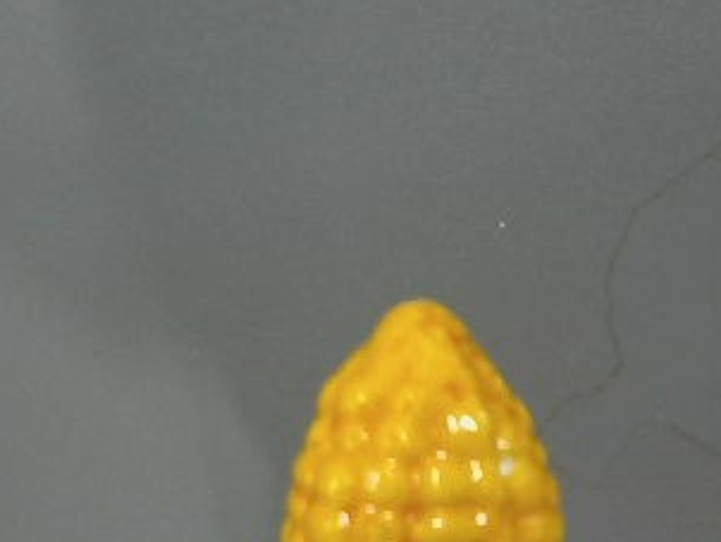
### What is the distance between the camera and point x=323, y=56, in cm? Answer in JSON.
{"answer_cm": 22.2}

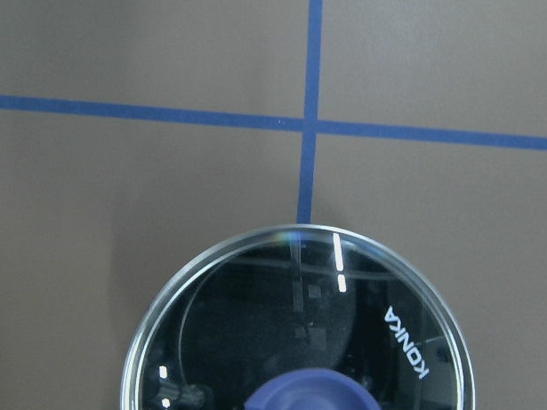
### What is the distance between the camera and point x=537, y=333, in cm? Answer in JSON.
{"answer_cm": 29.9}

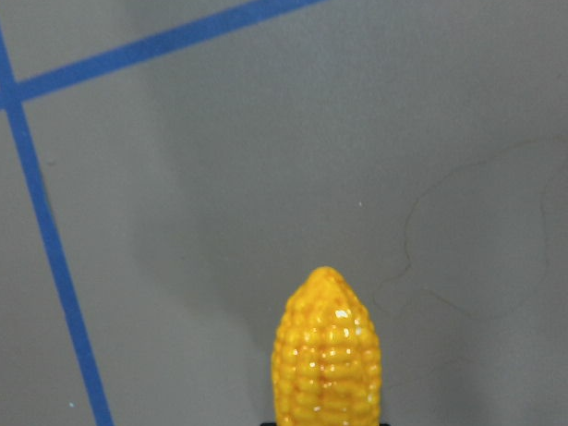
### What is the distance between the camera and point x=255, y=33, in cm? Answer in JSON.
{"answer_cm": 19.8}

